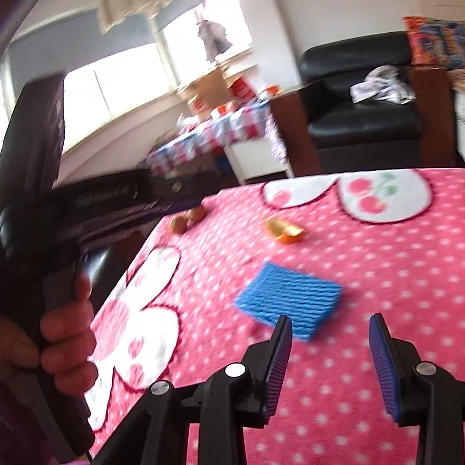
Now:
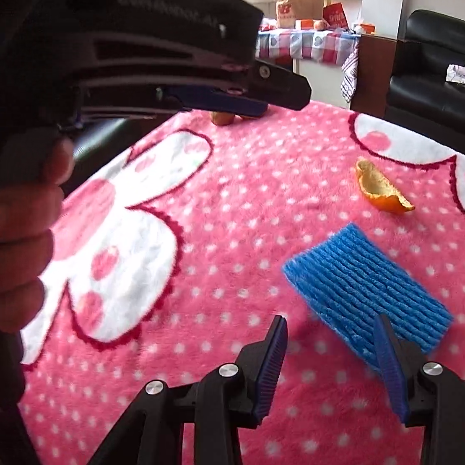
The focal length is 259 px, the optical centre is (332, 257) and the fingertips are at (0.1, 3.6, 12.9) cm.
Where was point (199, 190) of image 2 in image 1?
[181, 281]
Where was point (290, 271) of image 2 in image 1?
[238, 301]
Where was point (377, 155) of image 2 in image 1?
[283, 209]
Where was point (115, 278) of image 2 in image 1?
[146, 350]
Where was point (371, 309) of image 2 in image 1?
[285, 302]
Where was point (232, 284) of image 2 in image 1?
[212, 323]
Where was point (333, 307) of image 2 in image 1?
[263, 310]
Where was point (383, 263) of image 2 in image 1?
[289, 275]
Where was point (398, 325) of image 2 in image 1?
[304, 304]
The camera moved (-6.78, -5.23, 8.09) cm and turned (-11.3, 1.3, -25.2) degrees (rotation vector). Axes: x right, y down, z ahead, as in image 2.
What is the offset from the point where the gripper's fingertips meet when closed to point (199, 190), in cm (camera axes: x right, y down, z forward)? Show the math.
Match in image 1: (181, 281)
Lens distortion: large, but it has little effect on this depth
Corrected for the turn = (181, 281) rotated by (11.3, -1.3, 25.2) degrees = (185, 161)
Shift in y = 161 - 190 = -29 px
Pixels from centre = 161 - 257 = -96 px
Depth = (focal length * move down - pixels from centre * move ahead) / shift = (259 * (-5.23) - (-96) * 8.09) / (-29) = (-1354.57 - (-776.64)) / (-29) = -577.93 / (-29) = 19.9 cm
Right of the camera ≈ -11.6 cm
Down from the camera ≈ -5.8 cm
Offset = (right, down, depth) - fingertips = (-11.6, -5.8, 19.9) - (0.1, 3.6, 12.9) = (-11.7, -9.4, 7.0) cm
Is that point where the fingertips would close? no
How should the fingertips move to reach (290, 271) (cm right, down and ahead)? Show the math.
Match in image 1: (238, 301)
Lens distortion: small
Corrected for the turn = (238, 301) rotated by (11.3, -1.3, 25.2) degrees = (232, 205)
Shift in y = 205 - 271 = -66 px
Pixels from centre = 205 - 257 = -52 px
Depth = (focal length * move down - pixels from centre * move ahead) / shift = (259 * (-5.23) - (-52) * 8.09) / (-66) = (-1354.57 - (-420.68)) / (-66) = -933.89 / (-66) = 14.1 cm
Right of the camera = (x - centre x) * depth / focal length = (290 - 332) * 14.1 / 259 = -2.3 cm
Down from the camera = (y - centre y) * depth / focal length = (271 - 257) * 14.1 / 259 = 0.8 cm
Offset = (right, down, depth) - fingertips = (-2.3, 0.8, 14.1) - (0.1, 3.6, 12.9) = (-2.4, -2.8, 1.2) cm
Is that point where the fingertips would close? no
